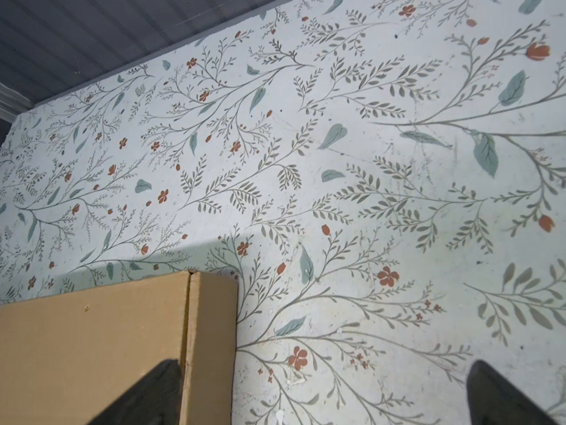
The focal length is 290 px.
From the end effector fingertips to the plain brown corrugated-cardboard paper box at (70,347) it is 27.2 cm.
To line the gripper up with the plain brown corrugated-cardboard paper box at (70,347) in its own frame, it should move 21.4 cm to the left and 12.3 cm down.
